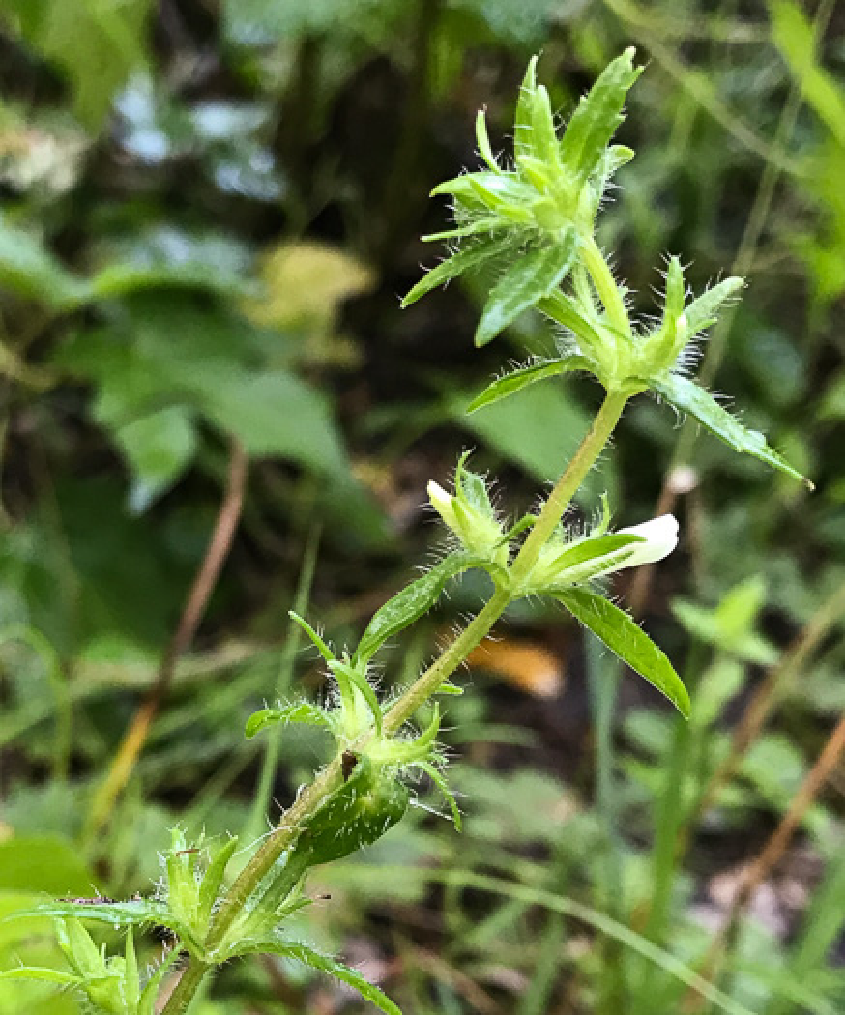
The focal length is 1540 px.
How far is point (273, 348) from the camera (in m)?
0.38
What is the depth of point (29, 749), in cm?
33.5
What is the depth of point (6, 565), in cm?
34.5
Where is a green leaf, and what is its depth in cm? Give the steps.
Location: (320, 965)
Opposite edges: (240, 942), (401, 1012)
Size in pixels = sqrt((401 - 240)^2 + (1012 - 942)^2) = 176 px
Actual size: about 1.4 cm
Depth = focal length * actual size / size in pixels = 1540 * 1.4 / 176 = 12.2 cm
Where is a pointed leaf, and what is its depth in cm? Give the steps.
Location: (101, 911)
Opposite edges: (10, 913), (169, 915)
Size in pixels = sqrt((169 - 10)^2 + (915 - 913)^2) = 159 px
Actual size: about 1.2 cm
Depth = focal length * actual size / size in pixels = 1540 * 1.2 / 159 = 11.6 cm
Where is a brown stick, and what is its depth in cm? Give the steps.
Location: (176, 640)
Opposite edges: (95, 834), (242, 447)
Size in pixels = sqrt((242 - 95)^2 + (834 - 447)^2) = 414 px
Actual size: about 7.7 cm
Depth = focal length * actual size / size in pixels = 1540 * 7.7 / 414 = 28.6 cm
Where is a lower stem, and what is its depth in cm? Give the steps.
Location: (407, 700)
Opposite edges: (163, 1014), (627, 399)
Size in pixels = sqrt((627 - 163)^2 + (1014 - 399)^2) = 770 px
Actual size: about 6.0 cm
Depth = focal length * actual size / size in pixels = 1540 * 6.0 / 770 = 12.0 cm
